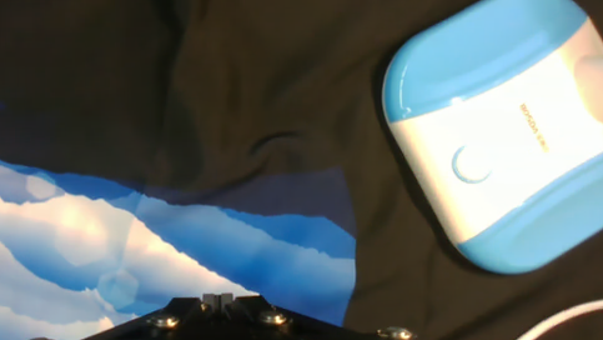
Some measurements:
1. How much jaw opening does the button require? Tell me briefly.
The button: about 2.2 centimetres.
